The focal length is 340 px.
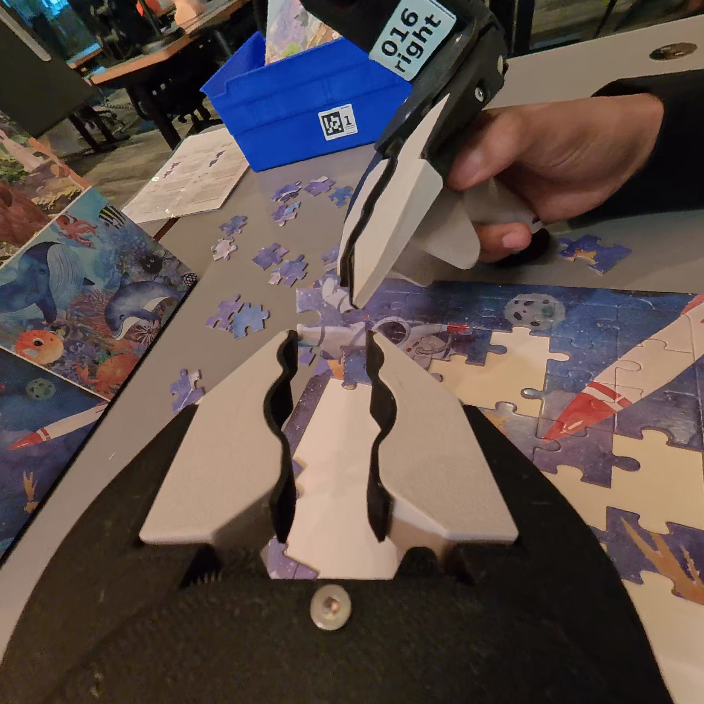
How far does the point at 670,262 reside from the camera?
0.723ft

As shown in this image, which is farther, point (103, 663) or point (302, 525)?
point (302, 525)

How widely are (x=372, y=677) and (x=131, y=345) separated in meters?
0.326

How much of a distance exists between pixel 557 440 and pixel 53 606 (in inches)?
7.61

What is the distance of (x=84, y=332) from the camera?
0.892 feet

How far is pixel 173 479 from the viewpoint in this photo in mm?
71

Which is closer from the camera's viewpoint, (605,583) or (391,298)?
(605,583)

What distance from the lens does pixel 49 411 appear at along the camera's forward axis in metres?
0.244

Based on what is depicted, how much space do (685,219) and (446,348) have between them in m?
0.175

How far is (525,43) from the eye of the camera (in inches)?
68.27

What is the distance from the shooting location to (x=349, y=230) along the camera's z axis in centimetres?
17.8

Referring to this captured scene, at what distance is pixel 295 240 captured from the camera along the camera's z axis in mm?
354

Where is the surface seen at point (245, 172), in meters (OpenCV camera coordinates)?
(-0.153, -0.251, 0.496)

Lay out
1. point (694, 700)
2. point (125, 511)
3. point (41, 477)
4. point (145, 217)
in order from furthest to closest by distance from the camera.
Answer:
point (145, 217) → point (41, 477) → point (694, 700) → point (125, 511)

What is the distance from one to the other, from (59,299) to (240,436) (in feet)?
0.918

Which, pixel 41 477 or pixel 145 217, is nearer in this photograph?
pixel 41 477

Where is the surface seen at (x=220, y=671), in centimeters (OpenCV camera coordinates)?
(-1.7, 4.1, 4.1)

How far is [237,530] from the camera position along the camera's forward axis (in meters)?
0.062

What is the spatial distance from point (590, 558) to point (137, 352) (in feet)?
1.100

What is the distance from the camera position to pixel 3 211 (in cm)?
24.9

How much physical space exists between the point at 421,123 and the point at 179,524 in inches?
7.53

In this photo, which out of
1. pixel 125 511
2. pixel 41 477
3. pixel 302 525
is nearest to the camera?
pixel 125 511

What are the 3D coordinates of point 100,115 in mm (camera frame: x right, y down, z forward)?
(-3078, -2865, 4251)
